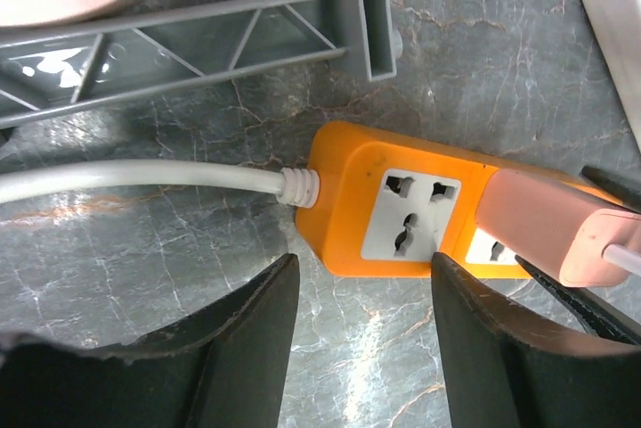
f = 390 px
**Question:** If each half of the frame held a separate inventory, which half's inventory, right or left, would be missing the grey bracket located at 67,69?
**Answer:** right

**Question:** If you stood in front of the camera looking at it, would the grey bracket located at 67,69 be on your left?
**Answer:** no

